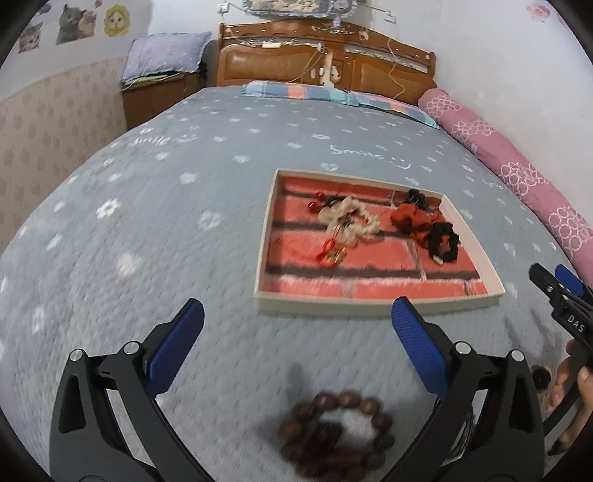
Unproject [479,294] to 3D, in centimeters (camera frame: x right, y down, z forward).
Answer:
(27.1, 8.5, 25.0)

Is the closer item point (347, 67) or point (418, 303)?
point (418, 303)

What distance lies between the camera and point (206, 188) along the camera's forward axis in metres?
0.36

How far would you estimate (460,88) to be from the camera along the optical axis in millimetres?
1103

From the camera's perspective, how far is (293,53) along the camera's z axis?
4.273 feet

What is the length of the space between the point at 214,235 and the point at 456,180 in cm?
66.9

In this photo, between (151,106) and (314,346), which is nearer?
(314,346)

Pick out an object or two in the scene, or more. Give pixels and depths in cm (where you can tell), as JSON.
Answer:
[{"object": "blurred brown bead bracelet", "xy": [335, 436]}, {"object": "tray", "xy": [374, 308], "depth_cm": 20.5}, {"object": "grey bedspread", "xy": [156, 230], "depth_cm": 27.7}]

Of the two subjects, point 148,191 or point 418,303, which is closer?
point 418,303

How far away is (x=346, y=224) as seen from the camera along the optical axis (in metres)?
0.30

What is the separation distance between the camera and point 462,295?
24.8cm

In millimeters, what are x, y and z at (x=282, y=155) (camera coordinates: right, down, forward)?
(-31, -182, 499)

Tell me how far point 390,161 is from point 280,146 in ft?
0.97

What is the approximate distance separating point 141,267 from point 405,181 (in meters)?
0.53

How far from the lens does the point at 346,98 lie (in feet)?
3.88

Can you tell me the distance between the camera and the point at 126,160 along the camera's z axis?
0.44 m

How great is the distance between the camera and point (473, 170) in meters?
0.69

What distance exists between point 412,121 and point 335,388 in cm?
149.6
